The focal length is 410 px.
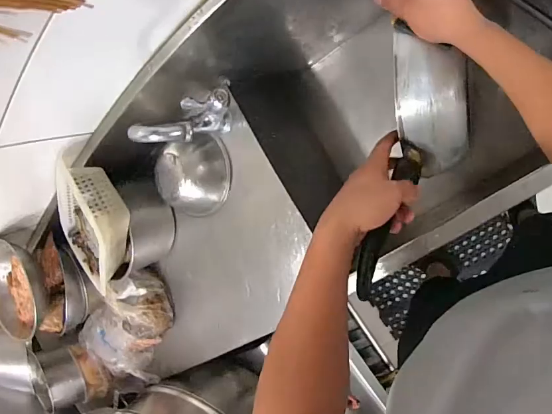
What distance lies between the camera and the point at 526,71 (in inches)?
12.75

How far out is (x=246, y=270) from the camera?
0.674 metres

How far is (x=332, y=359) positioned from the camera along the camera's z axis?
0.355 meters

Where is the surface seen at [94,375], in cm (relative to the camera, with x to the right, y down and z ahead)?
(-44.9, 38.5, 84.7)

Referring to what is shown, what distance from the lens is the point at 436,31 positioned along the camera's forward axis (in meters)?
0.388

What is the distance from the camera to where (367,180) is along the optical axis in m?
0.425

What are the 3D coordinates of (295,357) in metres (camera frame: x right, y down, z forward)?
(0.013, 0.132, 0.348)

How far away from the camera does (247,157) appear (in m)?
0.626

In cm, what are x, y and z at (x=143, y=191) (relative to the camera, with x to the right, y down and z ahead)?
(-25.5, -2.9, 75.8)

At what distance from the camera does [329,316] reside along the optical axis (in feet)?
1.224

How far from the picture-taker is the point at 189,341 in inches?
30.89

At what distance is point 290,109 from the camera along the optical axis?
0.679 meters

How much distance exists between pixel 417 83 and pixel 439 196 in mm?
349
